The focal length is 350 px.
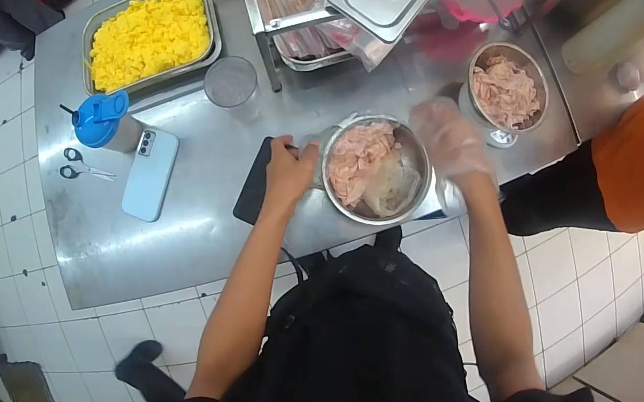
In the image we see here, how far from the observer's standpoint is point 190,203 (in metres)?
0.62

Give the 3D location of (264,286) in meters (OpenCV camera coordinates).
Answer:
(-0.074, 0.113, 0.447)

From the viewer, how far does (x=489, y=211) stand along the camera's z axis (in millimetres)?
397

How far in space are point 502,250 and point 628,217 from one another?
0.58 m

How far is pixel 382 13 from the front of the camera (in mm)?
400

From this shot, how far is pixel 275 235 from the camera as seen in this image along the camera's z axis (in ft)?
1.51

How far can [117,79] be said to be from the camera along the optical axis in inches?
22.72

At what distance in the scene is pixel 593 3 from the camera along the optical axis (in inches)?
20.92

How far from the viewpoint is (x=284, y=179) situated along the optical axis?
1.599 ft

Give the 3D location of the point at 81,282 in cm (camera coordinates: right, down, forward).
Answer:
(-50.5, 19.1, 60.7)

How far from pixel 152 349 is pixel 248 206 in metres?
1.31

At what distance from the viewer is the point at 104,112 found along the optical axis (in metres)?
0.47

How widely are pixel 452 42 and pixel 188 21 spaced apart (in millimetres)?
574

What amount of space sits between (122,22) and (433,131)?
640 mm

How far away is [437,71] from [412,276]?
456 millimetres

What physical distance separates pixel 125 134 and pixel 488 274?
2.159 ft

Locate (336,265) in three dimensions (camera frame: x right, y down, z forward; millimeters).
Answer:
(23, 99, 538)

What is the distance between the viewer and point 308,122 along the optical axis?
694 millimetres
